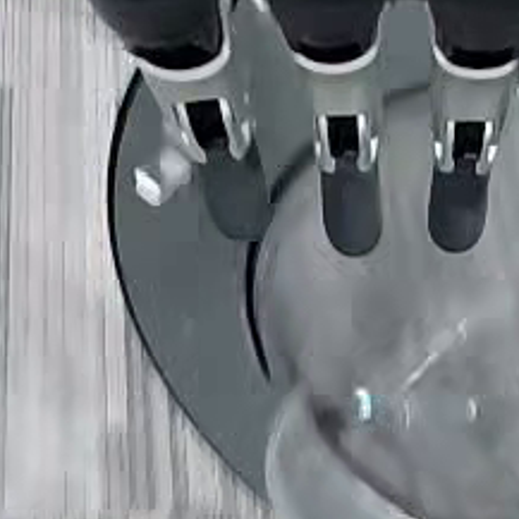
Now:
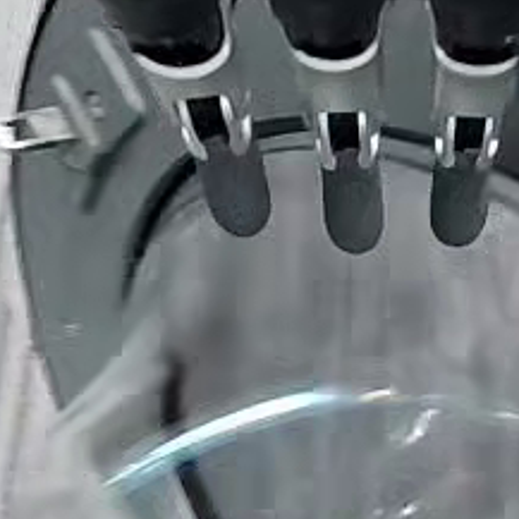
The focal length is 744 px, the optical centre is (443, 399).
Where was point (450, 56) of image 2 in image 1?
on the gripper
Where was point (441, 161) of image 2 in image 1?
on the gripper
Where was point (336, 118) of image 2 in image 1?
on the gripper
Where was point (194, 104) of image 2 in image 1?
on the gripper
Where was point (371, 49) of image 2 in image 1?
on the gripper
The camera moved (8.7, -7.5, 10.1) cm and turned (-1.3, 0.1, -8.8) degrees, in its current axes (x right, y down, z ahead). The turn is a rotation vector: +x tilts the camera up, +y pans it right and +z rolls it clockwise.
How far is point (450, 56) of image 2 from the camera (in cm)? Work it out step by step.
In image 1: it moves with the camera, so can't triangulate
Estimated depth ≈ 12.7 cm
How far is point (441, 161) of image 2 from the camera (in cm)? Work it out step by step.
In image 1: it moves with the camera, so can't triangulate
Estimated depth ≈ 15.8 cm
